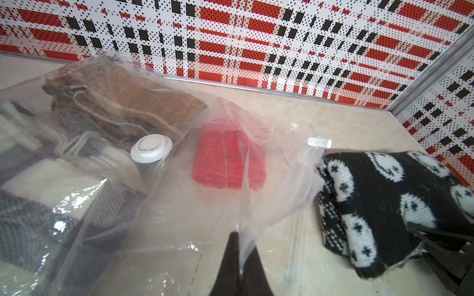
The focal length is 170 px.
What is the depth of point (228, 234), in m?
0.235
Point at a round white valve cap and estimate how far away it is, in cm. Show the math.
Location: (152, 148)
Edge pixels: (147, 135), (155, 161)
Span in the image = √((155 − 147)² + (161 − 135)²) = 27 px
Actual span ≈ 3.4 cm
Distance from the camera = focal length × actual span ÷ span in the image = 170 × 3.4 ÷ 27 = 21.4 cm
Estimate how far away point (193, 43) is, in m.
0.432
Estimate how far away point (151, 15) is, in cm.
38.1
